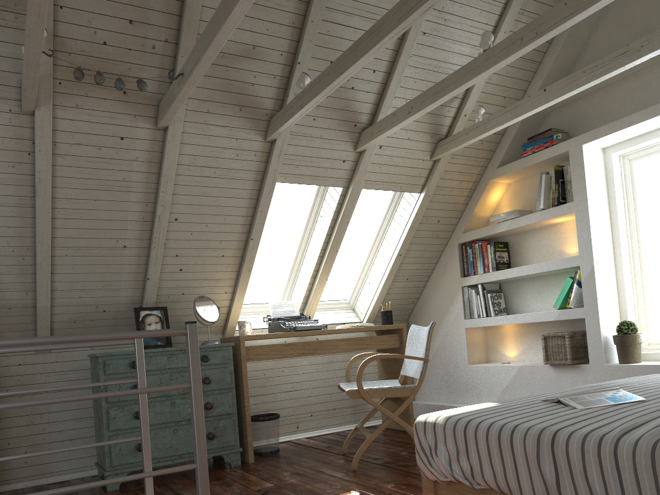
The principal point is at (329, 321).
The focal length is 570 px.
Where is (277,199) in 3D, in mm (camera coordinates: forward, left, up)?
(3815, 354, 819)

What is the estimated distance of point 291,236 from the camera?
409 cm

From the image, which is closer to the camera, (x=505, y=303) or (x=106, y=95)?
(x=106, y=95)

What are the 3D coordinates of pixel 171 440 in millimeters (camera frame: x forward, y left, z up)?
(3297, 924, -694)

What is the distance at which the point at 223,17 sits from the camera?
2.00m

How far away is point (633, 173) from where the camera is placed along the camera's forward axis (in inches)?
136

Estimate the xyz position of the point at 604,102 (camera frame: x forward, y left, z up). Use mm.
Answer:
(3484, -1686, 1346)

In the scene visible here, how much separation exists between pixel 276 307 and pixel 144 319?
99 centimetres

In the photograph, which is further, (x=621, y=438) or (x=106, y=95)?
(x=106, y=95)

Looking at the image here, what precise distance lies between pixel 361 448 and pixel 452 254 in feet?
6.39

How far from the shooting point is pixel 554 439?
1458mm

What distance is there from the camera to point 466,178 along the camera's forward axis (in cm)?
405

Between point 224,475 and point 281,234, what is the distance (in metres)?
1.72

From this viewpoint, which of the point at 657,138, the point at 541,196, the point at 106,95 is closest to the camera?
the point at 106,95

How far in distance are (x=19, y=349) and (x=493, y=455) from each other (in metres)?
1.83

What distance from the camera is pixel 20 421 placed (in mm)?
3423

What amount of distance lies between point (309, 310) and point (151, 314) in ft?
4.02

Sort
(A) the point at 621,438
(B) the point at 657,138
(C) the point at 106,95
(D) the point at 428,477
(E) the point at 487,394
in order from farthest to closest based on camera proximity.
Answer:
(E) the point at 487,394 → (B) the point at 657,138 → (C) the point at 106,95 → (D) the point at 428,477 → (A) the point at 621,438

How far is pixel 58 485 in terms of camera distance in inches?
133

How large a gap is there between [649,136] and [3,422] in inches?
163

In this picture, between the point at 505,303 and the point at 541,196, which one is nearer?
the point at 541,196

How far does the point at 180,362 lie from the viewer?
3.36 meters

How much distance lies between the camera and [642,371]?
316 centimetres
